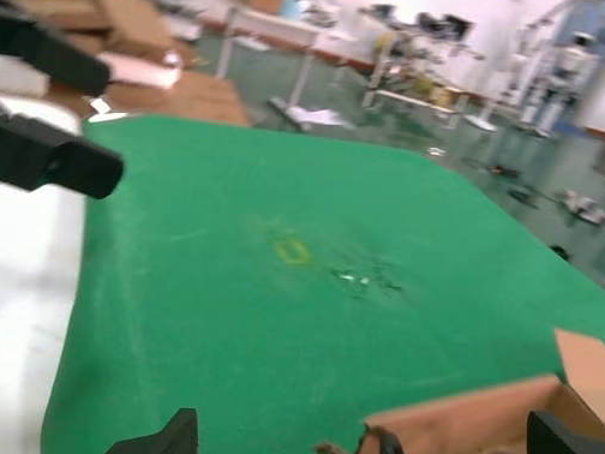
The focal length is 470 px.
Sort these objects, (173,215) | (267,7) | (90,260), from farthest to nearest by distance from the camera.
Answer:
(267,7), (173,215), (90,260)

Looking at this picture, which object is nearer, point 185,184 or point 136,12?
point 185,184

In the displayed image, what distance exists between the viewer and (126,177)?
1.578 feet

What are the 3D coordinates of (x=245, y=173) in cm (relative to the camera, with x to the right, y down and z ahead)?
(-6.9, -6.5, 57.7)

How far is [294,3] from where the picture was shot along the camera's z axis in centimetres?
278.7

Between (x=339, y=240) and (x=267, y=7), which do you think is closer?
(x=339, y=240)

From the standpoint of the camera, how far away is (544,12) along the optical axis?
528.9cm

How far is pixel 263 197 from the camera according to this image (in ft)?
1.776

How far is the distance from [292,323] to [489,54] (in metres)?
5.902

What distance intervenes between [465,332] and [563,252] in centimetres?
288.0

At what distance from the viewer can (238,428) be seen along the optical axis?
285 mm

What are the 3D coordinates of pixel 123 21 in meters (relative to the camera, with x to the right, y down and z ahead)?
(-0.613, -0.705, 1.630)

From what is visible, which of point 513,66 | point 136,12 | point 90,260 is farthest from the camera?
point 513,66

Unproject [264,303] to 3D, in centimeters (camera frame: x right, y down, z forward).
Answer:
(-3.1, 6.3, 38.9)

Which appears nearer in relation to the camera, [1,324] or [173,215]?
[1,324]

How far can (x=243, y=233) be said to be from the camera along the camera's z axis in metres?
0.466

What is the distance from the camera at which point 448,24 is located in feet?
14.594

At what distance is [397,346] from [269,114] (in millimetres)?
3230

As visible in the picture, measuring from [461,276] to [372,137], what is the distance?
3.325 metres

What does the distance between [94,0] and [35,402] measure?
6.034ft

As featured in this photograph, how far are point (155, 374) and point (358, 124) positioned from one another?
12.462 ft

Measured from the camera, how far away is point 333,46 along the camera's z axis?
497.7 centimetres

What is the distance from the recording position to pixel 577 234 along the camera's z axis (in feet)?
10.708
